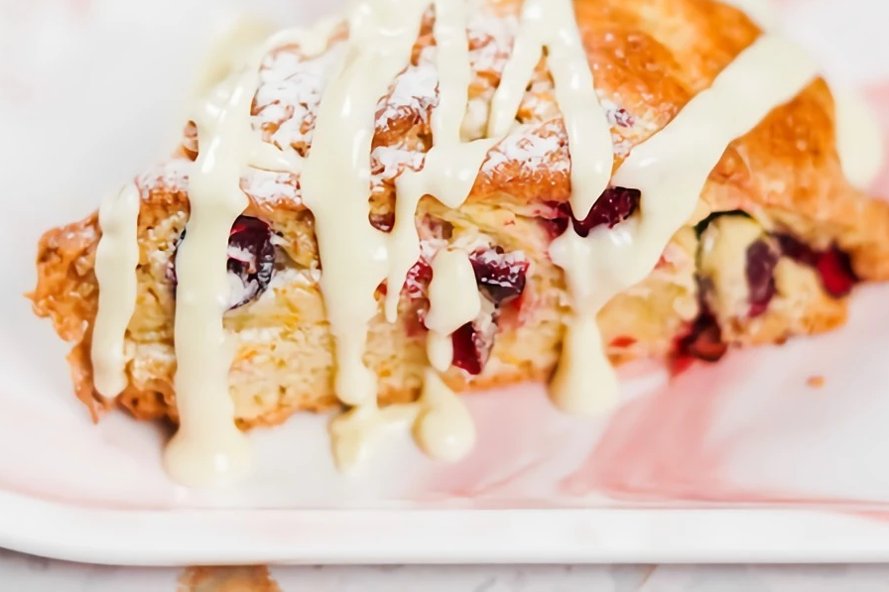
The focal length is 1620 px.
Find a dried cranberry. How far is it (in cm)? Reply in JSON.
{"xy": [241, 259], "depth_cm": 21.8}
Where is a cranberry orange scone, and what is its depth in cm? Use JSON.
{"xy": [471, 204], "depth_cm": 21.8}
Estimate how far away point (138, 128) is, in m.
0.257
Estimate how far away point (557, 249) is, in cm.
22.2
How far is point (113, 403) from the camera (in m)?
0.224
